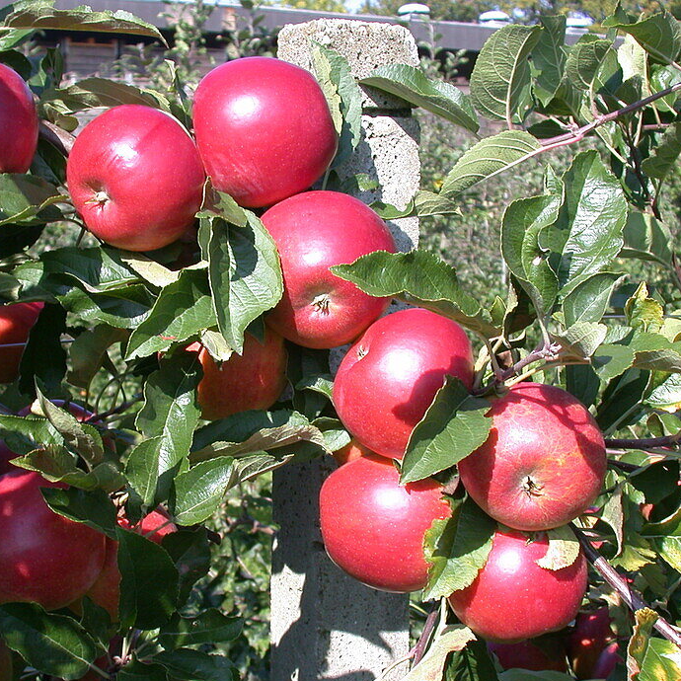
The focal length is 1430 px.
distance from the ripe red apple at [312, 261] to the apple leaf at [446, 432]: 4.6 inches
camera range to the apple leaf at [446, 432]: 25.4 inches
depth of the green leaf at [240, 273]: 28.0 inches
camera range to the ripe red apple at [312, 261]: 27.7 inches
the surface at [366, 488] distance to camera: 28.0 inches
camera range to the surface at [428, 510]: 27.6 inches
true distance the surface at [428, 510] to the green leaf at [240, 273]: 5.9 inches
